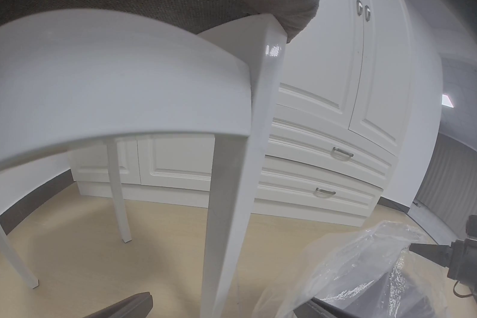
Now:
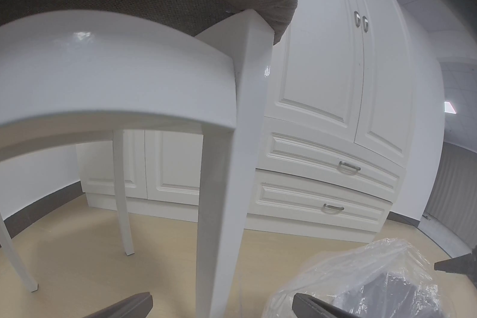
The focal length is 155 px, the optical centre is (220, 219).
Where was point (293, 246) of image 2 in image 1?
[286, 228]
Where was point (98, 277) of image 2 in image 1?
[98, 266]
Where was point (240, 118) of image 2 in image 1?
[254, 126]
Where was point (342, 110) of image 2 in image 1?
[339, 97]
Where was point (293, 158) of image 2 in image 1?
[287, 143]
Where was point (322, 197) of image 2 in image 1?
[315, 181]
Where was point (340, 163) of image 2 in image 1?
[334, 149]
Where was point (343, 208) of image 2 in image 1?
[335, 192]
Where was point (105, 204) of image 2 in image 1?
[98, 192]
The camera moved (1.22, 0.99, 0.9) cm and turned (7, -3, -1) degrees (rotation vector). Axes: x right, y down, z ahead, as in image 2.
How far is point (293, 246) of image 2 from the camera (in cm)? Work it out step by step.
In image 1: (286, 228)
Lens distortion: too large to triangulate
Depth by eye ≈ 59.8 cm
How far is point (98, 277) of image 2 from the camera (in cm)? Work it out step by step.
In image 1: (98, 266)
Lens distortion: too large to triangulate
Depth by eye ≈ 34.8 cm
